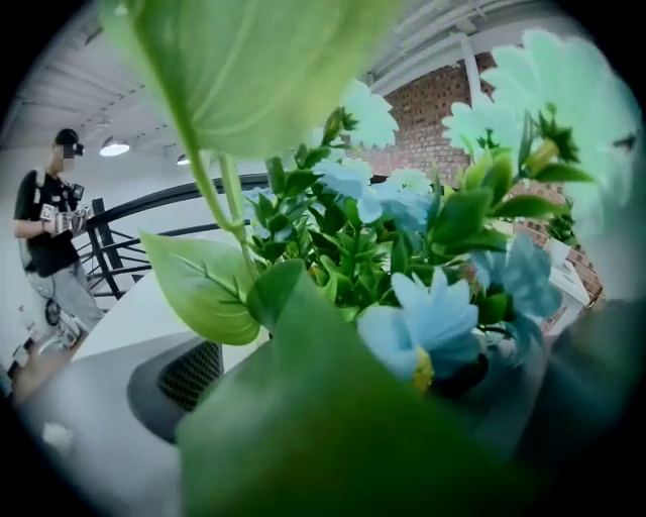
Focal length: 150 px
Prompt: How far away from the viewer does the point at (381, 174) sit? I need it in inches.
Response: 84.1 in

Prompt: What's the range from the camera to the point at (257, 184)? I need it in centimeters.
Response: 70.6 cm

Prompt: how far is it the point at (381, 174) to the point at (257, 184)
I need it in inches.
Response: 82.8 in

